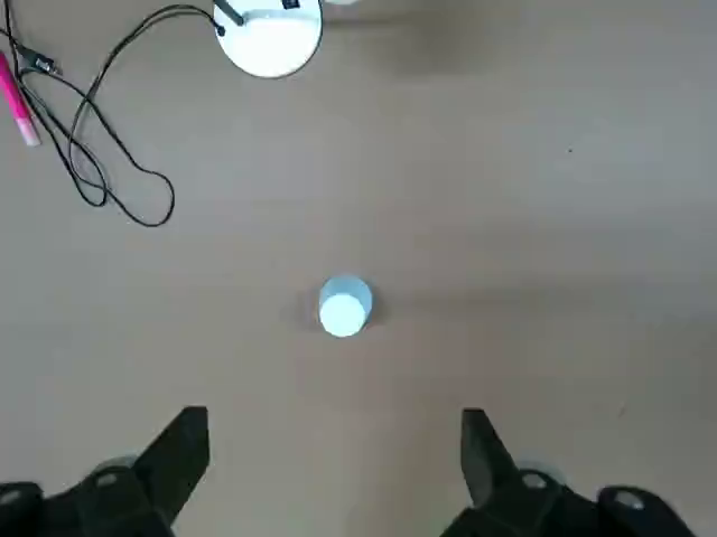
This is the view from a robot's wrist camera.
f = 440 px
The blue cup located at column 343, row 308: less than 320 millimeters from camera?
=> No
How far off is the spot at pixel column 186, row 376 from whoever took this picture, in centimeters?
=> 66.0 centimeters
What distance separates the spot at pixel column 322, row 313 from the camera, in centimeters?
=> 55.1 centimeters
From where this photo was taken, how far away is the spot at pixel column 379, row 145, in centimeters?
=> 59.5 centimeters
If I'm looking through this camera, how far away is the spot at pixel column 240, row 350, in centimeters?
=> 65.1 centimeters
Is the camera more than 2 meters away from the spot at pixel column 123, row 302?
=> No
